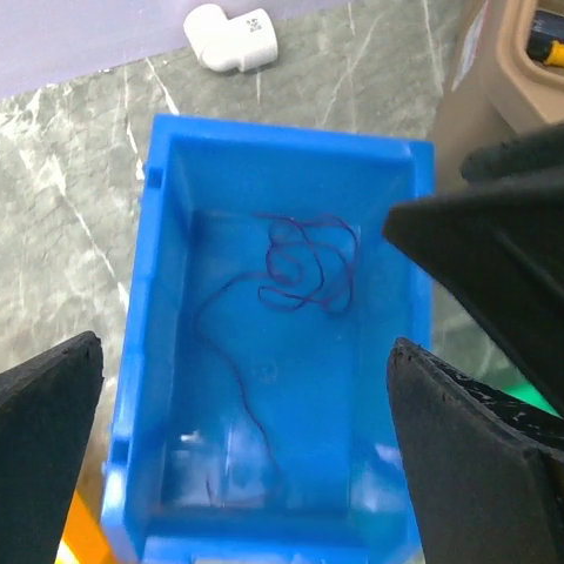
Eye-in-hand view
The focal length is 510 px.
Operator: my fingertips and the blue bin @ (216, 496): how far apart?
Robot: The blue bin @ (216, 496) is located 22.3 cm from the end effector's fingertips.
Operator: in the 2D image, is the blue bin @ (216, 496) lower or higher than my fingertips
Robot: In the 2D image, the blue bin @ (216, 496) appears lower than the fingertips.
